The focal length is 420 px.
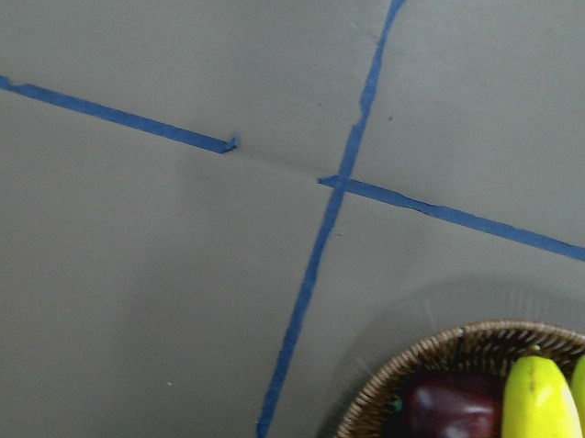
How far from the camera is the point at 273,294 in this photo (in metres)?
0.320

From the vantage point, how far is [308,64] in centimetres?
32.2

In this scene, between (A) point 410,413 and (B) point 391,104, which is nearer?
(A) point 410,413

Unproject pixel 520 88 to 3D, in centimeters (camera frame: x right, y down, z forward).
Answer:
(17.1, -9.8, 31.8)

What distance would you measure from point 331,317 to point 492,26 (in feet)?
0.823

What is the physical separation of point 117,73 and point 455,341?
0.311 meters

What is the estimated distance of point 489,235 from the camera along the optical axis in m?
0.316

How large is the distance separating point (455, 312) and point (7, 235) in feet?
1.131

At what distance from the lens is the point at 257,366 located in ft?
1.048

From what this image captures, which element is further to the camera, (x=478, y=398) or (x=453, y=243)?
(x=453, y=243)

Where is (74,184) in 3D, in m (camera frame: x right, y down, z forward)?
(-0.166, -0.027, 0.325)

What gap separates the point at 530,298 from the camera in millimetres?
315

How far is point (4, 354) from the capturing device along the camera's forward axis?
1.062 ft

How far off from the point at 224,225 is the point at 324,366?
0.130 m

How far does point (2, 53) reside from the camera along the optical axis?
1.075ft

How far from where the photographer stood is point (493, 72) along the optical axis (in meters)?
0.318

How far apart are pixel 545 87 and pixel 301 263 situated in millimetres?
226

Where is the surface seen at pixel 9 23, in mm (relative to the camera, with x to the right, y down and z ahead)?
(-220, -152, 328)

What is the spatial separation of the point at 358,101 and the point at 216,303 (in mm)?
187

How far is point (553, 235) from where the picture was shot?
0.315 metres

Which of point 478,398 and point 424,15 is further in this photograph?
point 424,15
